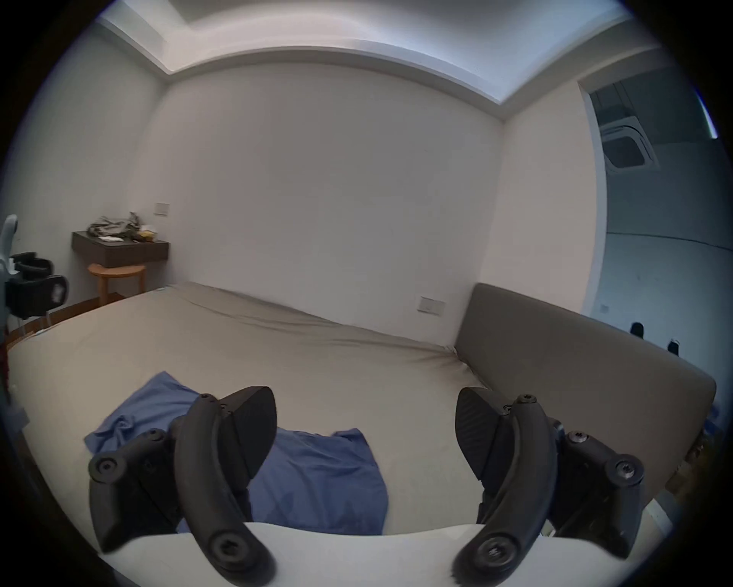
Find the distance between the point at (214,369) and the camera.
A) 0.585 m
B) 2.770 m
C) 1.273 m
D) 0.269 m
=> A)
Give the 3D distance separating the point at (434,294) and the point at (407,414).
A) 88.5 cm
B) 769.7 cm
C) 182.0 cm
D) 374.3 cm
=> A)
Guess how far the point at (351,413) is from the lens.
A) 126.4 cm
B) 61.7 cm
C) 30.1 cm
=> B)
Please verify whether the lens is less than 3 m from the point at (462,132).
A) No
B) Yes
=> B)
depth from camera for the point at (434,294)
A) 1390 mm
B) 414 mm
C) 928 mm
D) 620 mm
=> A)
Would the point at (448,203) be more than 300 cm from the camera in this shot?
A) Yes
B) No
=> B)
